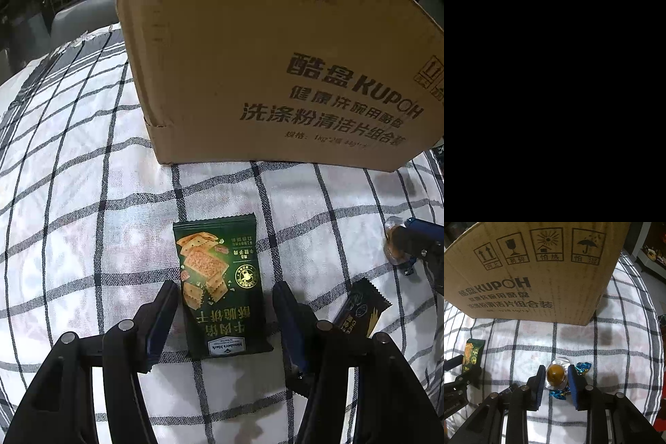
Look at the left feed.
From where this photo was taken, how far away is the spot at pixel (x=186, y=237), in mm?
Approximately 125 mm.
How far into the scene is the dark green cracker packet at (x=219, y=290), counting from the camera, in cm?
It's about 11.3 cm away.
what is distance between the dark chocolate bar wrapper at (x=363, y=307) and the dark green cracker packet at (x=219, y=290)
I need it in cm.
10.3 cm or so.
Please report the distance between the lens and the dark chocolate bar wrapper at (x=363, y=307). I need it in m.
Roughly 0.115 m from the viewpoint.
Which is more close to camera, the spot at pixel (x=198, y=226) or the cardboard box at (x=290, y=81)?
Pretty sure it's the cardboard box at (x=290, y=81).
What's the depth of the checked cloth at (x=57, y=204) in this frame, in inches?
5.2 in or so.
